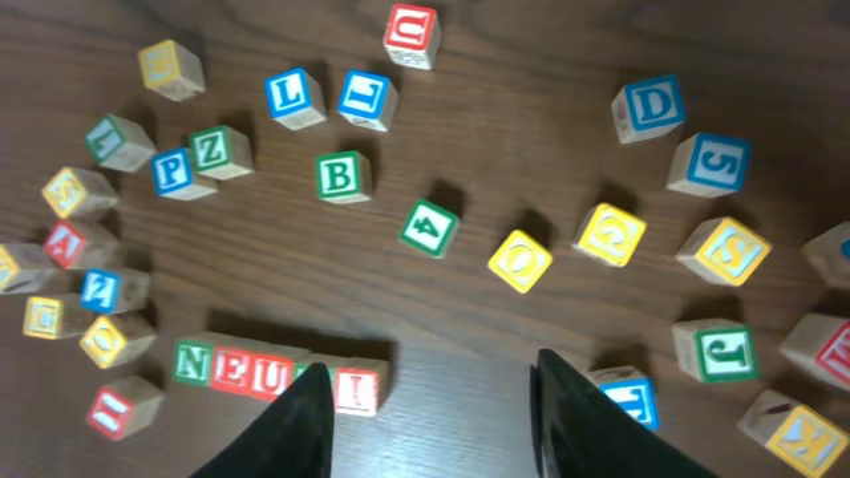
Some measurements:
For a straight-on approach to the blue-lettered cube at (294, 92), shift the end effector 90 millimetres left and 38 millimetres up.
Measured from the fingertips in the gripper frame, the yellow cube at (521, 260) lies 61 millimetres right, 54 millimetres down and 167 millimetres forward.
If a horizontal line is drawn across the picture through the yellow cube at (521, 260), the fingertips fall below it.
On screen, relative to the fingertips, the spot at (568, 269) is higher.
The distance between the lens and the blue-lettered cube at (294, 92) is 301 millimetres.
